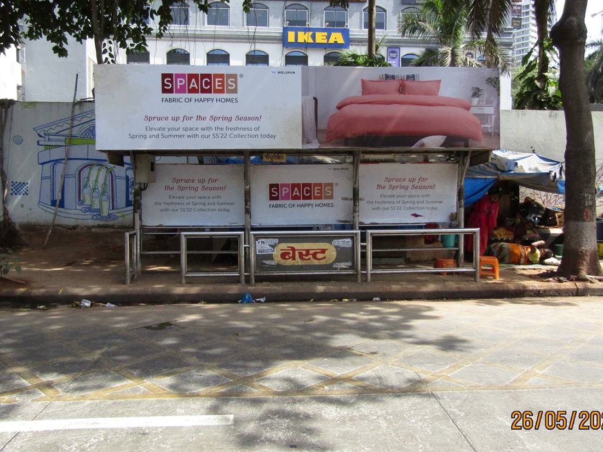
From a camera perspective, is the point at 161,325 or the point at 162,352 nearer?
the point at 162,352

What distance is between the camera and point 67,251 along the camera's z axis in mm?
11903

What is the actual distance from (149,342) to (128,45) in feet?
41.1

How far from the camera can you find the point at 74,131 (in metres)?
12.8

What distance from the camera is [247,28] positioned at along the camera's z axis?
3669 cm

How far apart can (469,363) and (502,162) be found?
721 centimetres

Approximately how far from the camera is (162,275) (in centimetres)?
997

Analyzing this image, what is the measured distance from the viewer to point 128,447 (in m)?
3.59

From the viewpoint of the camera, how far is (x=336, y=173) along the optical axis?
10243 millimetres

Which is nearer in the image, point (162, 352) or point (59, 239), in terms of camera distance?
point (162, 352)

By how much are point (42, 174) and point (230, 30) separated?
30770 millimetres

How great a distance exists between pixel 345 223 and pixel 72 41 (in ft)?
61.9

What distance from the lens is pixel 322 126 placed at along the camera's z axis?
9.32 m

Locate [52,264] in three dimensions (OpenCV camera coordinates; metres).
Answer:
(-4.90, 0.75, 10.77)

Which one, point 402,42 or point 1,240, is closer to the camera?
point 1,240

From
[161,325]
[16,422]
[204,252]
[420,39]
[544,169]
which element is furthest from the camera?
[420,39]

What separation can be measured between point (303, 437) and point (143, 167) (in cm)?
701

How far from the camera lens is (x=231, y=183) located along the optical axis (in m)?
10.2

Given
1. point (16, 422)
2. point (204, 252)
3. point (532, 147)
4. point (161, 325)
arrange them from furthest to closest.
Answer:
point (532, 147) > point (204, 252) > point (161, 325) > point (16, 422)

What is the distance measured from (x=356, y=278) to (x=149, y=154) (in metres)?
4.27

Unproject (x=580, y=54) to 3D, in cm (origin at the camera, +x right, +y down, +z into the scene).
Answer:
(501, -307, 986)

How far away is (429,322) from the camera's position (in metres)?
7.17

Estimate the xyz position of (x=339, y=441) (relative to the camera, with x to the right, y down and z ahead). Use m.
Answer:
(0.25, 1.43, 3.67)
